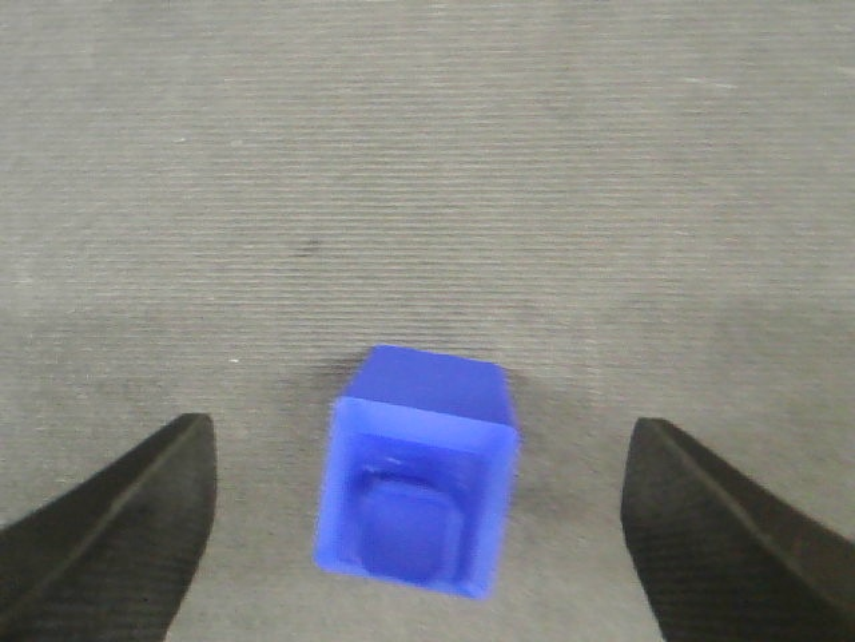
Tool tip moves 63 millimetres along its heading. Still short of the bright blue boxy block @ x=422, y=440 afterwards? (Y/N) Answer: N
